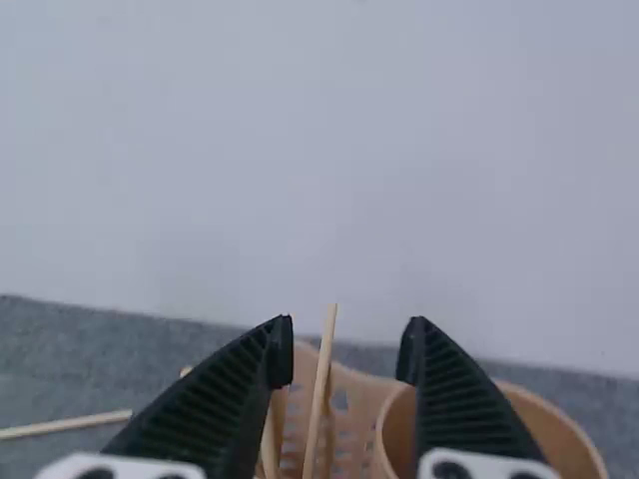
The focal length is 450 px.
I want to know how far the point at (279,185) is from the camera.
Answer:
about 0.399 m
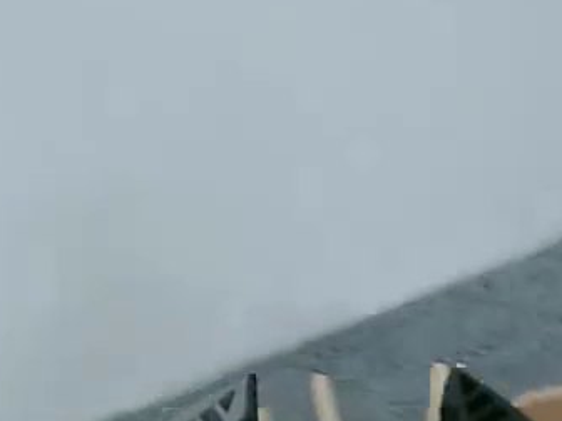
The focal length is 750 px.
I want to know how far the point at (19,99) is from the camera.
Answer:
about 0.356 m
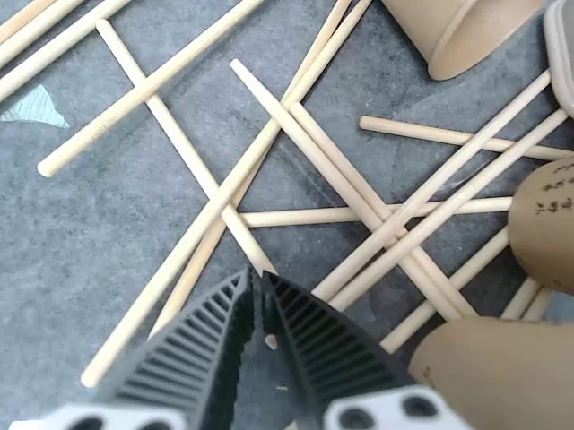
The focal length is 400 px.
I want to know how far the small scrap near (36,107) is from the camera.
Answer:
about 0.155 m
